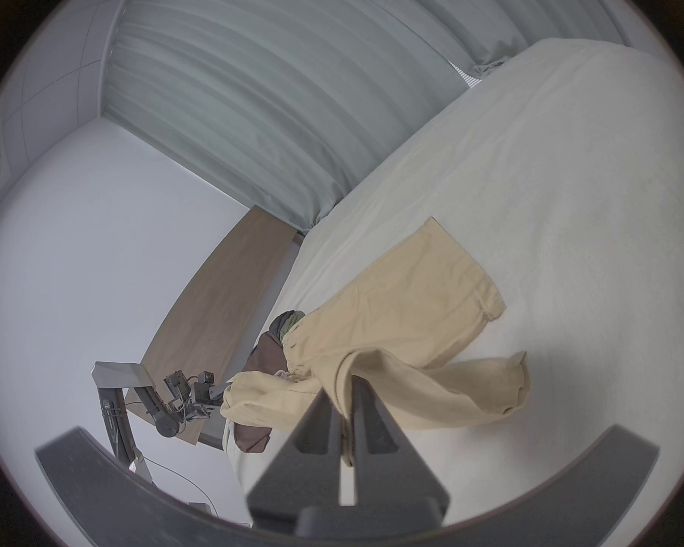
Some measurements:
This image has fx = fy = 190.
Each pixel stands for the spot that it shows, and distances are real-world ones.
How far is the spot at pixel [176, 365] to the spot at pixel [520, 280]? 120.0 cm
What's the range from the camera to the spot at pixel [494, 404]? It's about 11.6 cm away.
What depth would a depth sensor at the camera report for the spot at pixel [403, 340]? The camera is 24.5 cm from the spot at pixel [403, 340].
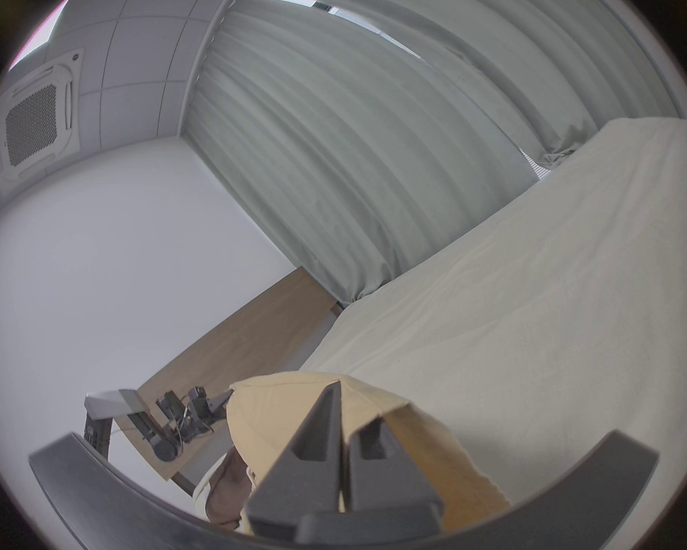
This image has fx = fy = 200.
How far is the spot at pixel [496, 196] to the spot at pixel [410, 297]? 63.9 cm
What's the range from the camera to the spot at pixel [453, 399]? It's about 24.2 cm away.
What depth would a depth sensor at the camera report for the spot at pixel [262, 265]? The camera is 137.3 cm from the spot at pixel [262, 265].
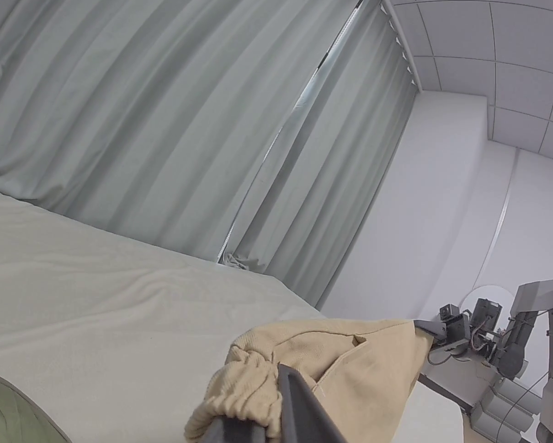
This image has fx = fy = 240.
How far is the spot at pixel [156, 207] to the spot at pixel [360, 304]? 194.1 cm
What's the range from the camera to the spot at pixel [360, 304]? It's about 211.7 cm away.
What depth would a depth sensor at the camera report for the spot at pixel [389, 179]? The camera is 231.2 cm from the spot at pixel [389, 179].
